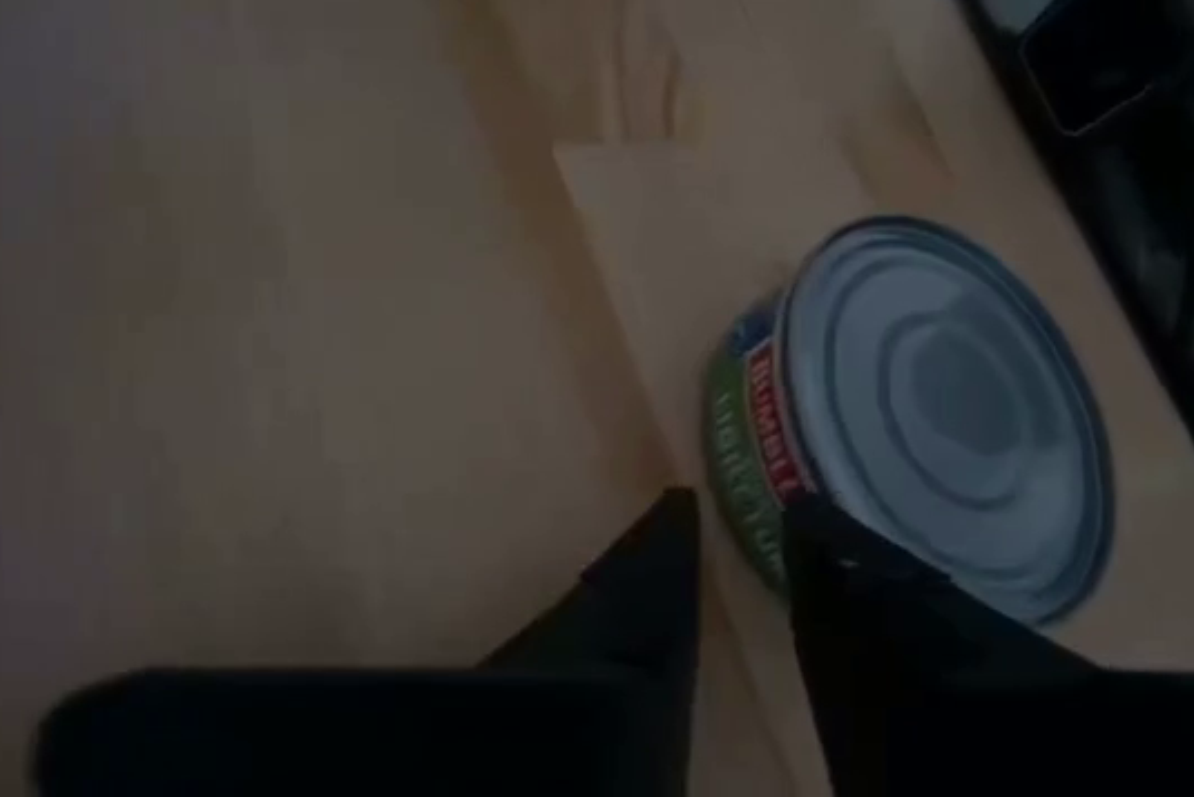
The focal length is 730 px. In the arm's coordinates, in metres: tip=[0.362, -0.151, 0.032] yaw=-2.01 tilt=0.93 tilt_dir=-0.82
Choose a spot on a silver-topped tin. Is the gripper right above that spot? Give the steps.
Silver-topped tin: at (929, 418)
Going straight down, the gripper lands at: (665, 575)
Error right in the image ≈ 0.040 m
Error up in the image ≈ 0.026 m
Image right, in the arm's axes = (cos(yaw), sin(yaw)) = (cos(-2.01), sin(-2.01)) = (-0.425, -0.905)
Image up, in the arm's axes = (-sin(yaw), cos(yaw)) = (0.905, -0.425)
Move = error right × image right + error up × image up = 0.040 × (-0.425, -0.905) + 0.026 × (0.905, -0.425) = (0.007, -0.047) m
Target = tip + move = (0.362, -0.151) + (0.007, -0.047) = (0.369, -0.198) m
Distance to move = √(0.007² + (-0.047)²) = 0.048 m
Lined up (within 0.02 m)? 0.048 ≥ 0.02, so no
